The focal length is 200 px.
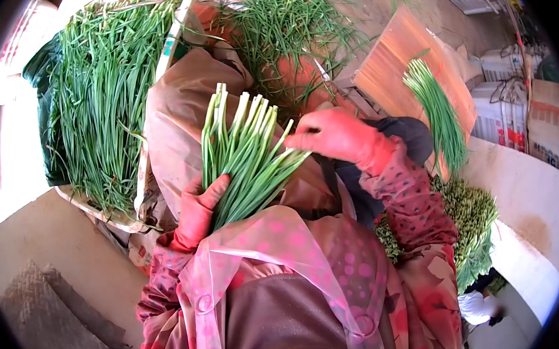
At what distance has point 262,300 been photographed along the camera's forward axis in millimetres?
169

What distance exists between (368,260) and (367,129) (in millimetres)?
163

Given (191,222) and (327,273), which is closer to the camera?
(327,273)

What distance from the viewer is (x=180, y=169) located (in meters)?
0.346

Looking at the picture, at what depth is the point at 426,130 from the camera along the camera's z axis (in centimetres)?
36.0

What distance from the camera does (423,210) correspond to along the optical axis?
0.810 feet

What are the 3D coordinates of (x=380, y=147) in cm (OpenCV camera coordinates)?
(13.2, -3.6, 23.5)

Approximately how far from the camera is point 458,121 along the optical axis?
20.01 inches

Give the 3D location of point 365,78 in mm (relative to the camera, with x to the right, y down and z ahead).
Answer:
(228, -256, 449)

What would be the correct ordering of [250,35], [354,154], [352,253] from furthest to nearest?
[250,35] → [354,154] → [352,253]

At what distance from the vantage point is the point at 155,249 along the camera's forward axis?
0.821 ft

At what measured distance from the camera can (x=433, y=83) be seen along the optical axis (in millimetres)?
411

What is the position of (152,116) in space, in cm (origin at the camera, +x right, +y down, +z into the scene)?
(-22.9, -10.6, 29.6)

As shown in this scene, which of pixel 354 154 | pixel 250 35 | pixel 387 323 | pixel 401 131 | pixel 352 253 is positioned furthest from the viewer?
pixel 250 35

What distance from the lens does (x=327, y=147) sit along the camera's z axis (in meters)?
0.257

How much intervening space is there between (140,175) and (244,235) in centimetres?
36.6

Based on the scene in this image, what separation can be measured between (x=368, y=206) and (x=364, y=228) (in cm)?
19.1

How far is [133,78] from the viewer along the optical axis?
31.0 cm

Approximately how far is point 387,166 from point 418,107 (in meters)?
0.441

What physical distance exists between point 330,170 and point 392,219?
6.87 inches

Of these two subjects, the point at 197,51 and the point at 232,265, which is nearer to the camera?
the point at 232,265

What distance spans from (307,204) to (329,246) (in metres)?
0.126

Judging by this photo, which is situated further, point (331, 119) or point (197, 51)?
point (197, 51)
